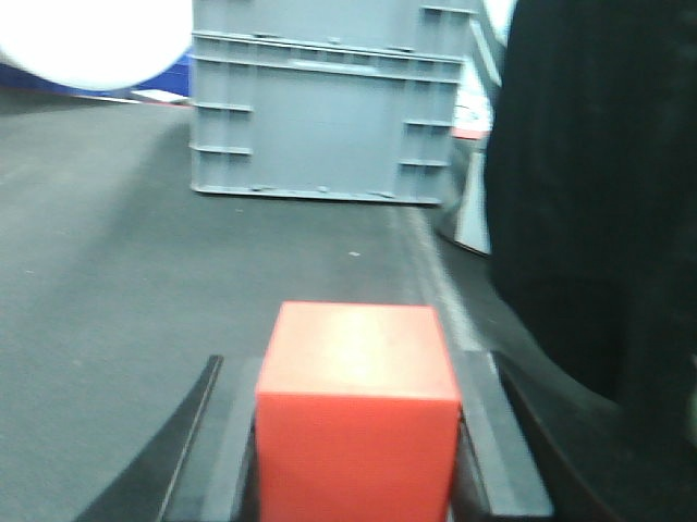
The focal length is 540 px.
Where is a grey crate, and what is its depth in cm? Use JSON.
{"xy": [316, 131], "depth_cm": 82.5}
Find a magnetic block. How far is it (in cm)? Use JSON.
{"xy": [357, 418], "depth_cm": 8.6}
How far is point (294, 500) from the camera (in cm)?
9.1
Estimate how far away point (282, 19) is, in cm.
76.0
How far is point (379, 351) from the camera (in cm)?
9.6
